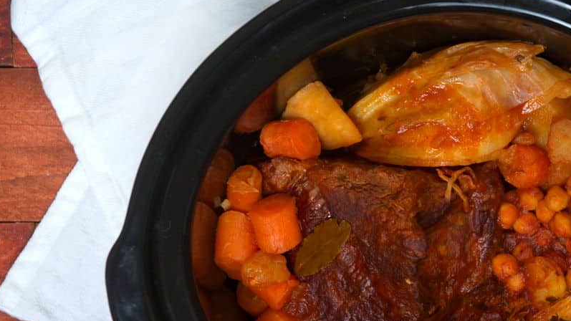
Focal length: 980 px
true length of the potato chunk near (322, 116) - 4cm.
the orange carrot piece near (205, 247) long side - 4cm.
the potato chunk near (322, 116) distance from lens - 50cm.
